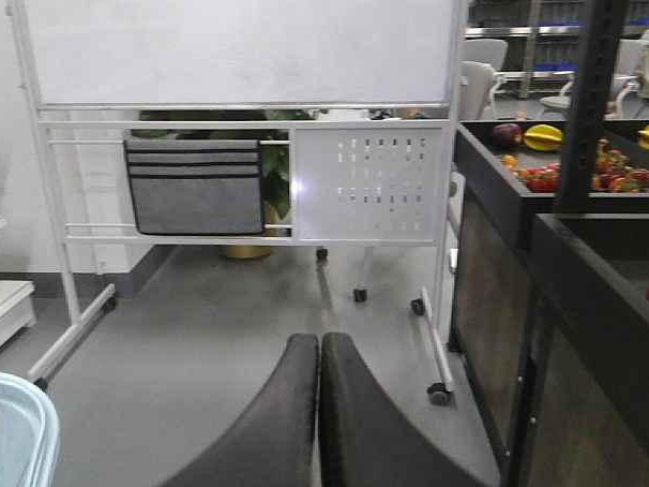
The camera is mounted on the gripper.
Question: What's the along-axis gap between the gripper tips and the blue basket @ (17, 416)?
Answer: About 209 millimeters along the axis.

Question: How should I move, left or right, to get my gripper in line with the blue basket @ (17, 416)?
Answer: For the blue basket @ (17, 416), it's left.

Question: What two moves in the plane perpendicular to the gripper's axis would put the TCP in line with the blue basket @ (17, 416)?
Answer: It's 211 millimeters to the left and 182 millimeters down in the gripper's frame.

